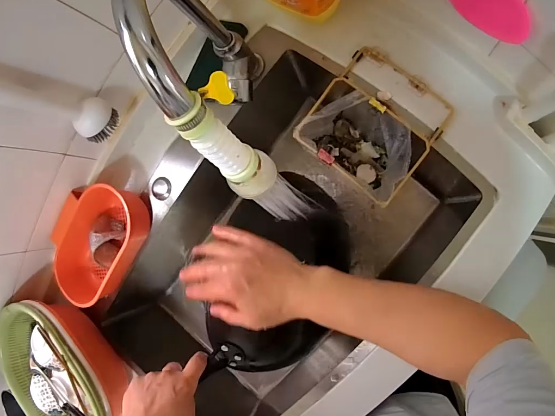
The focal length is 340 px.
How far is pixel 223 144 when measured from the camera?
0.256m

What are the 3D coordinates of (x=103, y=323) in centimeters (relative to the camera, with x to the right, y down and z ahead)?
(-33.4, 21.8, 55.8)

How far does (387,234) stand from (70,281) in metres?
0.599

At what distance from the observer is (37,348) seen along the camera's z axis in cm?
44.8

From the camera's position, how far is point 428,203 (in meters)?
0.598

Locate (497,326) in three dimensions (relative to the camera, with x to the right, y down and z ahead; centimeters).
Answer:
(22.1, 10.8, 26.4)

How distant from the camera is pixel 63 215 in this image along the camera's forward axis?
1.605 feet

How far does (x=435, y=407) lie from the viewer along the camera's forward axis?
43.4 centimetres

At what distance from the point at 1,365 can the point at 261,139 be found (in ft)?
2.528

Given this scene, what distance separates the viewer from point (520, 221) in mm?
391

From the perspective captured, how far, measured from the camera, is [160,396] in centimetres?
31.4

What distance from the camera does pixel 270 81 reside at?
0.640m

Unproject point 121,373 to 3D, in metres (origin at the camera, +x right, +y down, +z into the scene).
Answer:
(-0.284, 0.300, 0.514)

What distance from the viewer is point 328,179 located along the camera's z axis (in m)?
0.659
